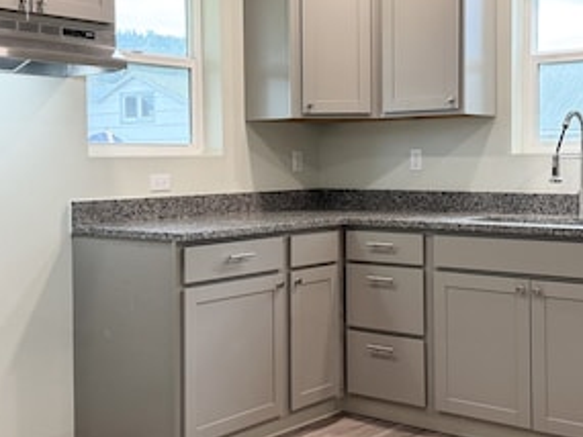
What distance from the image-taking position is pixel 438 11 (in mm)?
4102

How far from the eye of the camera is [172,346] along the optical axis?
337cm

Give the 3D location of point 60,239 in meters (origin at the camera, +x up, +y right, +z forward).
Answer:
(-0.08, -0.92, 3.67)

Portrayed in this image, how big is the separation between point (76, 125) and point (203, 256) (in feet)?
2.57

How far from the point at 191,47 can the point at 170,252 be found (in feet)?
4.39

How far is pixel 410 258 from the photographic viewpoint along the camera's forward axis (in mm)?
3911

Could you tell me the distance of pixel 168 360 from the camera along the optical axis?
11.1 ft

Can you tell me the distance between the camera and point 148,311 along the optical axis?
344 cm

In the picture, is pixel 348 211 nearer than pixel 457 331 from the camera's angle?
No

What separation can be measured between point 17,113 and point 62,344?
3.09 ft

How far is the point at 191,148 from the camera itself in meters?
4.31

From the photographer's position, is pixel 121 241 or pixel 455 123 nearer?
pixel 121 241

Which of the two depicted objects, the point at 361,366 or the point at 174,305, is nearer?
the point at 174,305

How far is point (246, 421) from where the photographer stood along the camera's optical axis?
3670mm

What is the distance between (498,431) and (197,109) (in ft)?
6.51

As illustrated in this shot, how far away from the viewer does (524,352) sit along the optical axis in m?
3.57

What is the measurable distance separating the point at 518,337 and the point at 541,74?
133 cm

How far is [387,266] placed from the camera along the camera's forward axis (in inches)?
157

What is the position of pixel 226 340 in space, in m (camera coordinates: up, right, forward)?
(-0.47, -0.25, 3.56)

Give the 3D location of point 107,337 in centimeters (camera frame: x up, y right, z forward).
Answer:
(-47, -72, 361)

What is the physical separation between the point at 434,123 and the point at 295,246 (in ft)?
3.56

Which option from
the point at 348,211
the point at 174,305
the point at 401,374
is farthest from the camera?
the point at 348,211

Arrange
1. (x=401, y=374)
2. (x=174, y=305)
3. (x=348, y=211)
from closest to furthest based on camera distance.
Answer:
(x=174, y=305) < (x=401, y=374) < (x=348, y=211)
